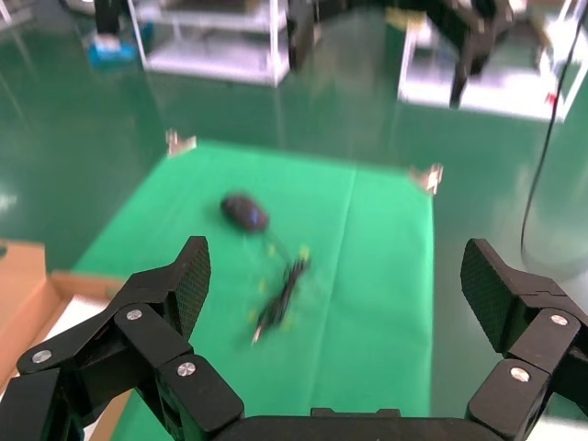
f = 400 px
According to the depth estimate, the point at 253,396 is 51 cm from the camera.
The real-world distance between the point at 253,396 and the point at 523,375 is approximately 48 cm.
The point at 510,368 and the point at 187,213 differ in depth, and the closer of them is the point at 510,368.
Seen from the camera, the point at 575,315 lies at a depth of 10 cm.
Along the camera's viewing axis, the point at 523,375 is 8 cm out.
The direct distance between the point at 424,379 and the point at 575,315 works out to 46 cm.
